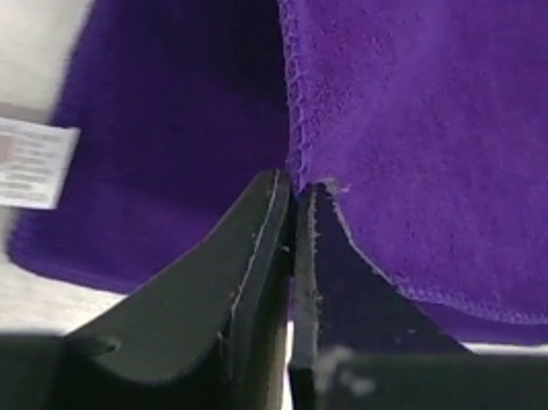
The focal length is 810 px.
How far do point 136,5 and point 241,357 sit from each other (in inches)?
6.67

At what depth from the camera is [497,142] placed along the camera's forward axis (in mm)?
295

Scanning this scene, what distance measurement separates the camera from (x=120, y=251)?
248 millimetres

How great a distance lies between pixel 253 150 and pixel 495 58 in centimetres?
10.0

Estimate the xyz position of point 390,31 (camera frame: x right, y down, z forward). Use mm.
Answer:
(37, -55, 253)

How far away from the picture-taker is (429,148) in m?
0.273

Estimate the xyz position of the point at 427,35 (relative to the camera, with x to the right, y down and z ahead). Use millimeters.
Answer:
(52, -57, 266)

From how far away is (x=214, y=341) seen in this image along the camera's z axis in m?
0.078

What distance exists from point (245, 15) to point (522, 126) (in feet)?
0.400

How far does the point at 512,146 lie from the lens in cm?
29.9

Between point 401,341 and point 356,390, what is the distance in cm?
4.6

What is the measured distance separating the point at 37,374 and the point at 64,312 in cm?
22.5

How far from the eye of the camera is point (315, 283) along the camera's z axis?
0.095 m

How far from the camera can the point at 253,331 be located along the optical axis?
8.5 centimetres

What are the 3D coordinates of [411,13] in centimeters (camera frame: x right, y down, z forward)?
(4.5, -6.3, 25.9)

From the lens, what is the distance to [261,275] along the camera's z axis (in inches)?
3.87

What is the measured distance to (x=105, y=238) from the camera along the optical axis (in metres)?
0.244

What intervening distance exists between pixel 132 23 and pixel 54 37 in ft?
0.072
